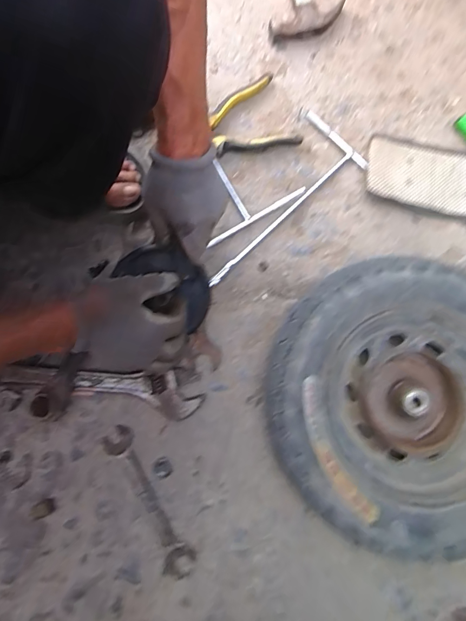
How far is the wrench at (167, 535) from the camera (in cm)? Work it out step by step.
Edge pixels: (115, 427), (187, 575)
Physical size across the view: about 20.5 cm
Size in pixels = sqrt((187 - 115)^2 + (575 - 427)^2) = 165 px
Focal length: about 380 px
Distance from the camera = focal length * physical size / size in pixels = 380 * 20.5 / 165 = 47.2 cm
